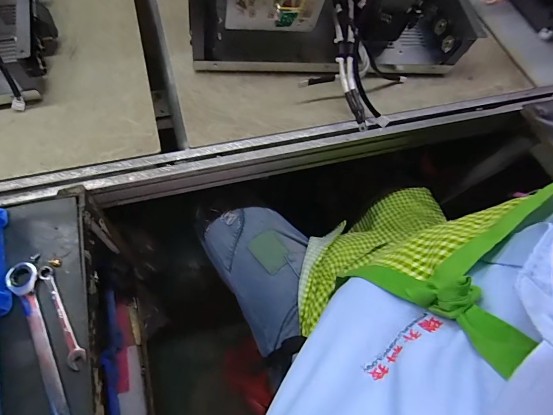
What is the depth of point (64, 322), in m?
0.403
